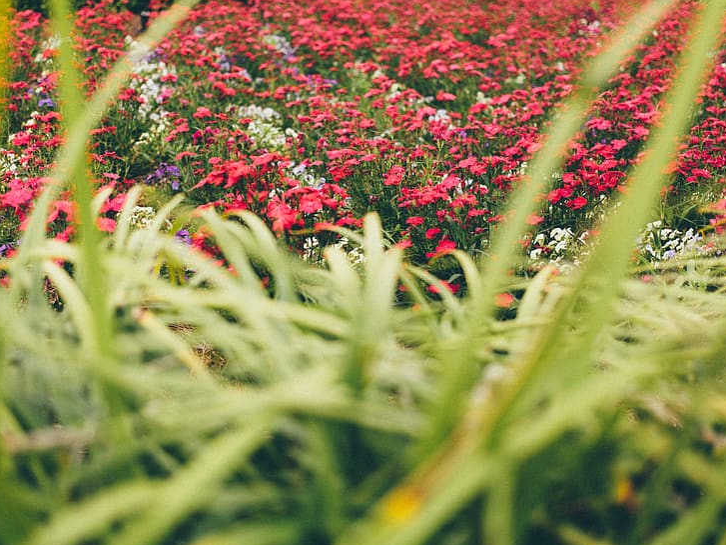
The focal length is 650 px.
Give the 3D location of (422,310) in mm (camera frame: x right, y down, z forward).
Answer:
(116, 73, 1277)

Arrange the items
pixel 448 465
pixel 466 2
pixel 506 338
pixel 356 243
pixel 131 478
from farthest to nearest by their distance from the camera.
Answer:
pixel 466 2, pixel 356 243, pixel 506 338, pixel 131 478, pixel 448 465

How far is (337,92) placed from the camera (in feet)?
14.6

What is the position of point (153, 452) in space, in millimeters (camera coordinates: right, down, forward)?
(-284, 243, 876)

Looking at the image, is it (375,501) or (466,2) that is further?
(466,2)

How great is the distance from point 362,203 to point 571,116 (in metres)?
2.56

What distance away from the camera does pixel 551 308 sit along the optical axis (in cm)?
128

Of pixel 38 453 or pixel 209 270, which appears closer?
pixel 38 453

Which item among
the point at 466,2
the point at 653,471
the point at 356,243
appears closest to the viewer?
the point at 653,471

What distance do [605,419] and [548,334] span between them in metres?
0.20

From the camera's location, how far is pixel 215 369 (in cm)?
236

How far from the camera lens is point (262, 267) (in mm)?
2525

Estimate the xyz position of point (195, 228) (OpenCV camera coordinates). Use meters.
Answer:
(-0.75, -0.20, 2.90)

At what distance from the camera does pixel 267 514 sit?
83 cm

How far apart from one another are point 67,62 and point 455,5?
725cm

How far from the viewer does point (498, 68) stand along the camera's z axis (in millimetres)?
5273

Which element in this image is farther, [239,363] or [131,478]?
[239,363]

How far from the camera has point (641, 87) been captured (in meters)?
4.85

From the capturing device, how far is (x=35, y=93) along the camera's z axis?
4389 mm

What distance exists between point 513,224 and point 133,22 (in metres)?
7.29

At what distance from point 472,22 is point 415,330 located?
6207mm

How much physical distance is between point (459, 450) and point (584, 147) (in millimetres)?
3160

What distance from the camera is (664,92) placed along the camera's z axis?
175 inches
